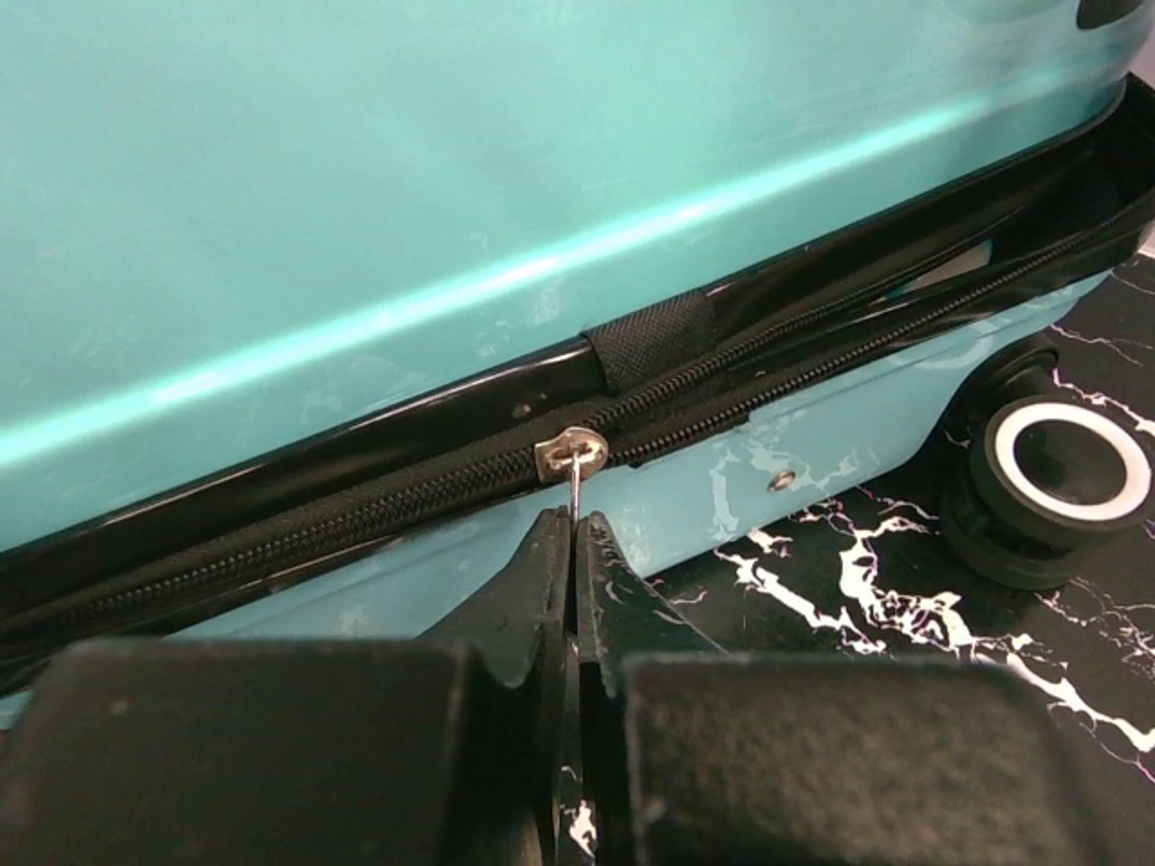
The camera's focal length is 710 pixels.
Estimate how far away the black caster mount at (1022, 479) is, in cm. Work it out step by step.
True size ≈ 6.6 cm
Edges: (951, 546), (1095, 412)
Size in the image = √((1095 - 951)² + (546 - 412)²) = 197 px
Distance = focal length · true size / size in the image = 710 · 6.6 / 197 = 23.8 cm
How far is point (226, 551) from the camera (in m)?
0.14
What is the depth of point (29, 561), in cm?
12.8
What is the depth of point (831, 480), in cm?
26.0
